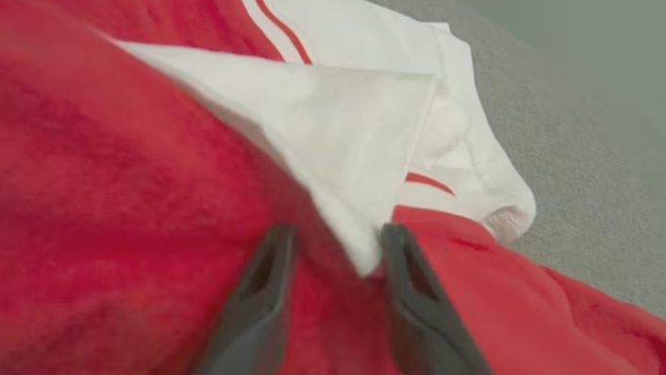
Which of the surface at (x=642, y=168) or the surface at (x=517, y=201) is the shorter distance from the camera? Return JSON.
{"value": "surface at (x=517, y=201)"}

Is the surface at (x=353, y=80) at a shallower depth than the surface at (x=516, y=185)? Return JSON.
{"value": true}

Can you tell how far the surface at (x=501, y=215) is from the camera (centimetres)? Return JSON.
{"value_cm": 19.1}

So how far away from us is the surface at (x=514, y=75) in this picture (centimetres)? Return JSON.
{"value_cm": 30.3}

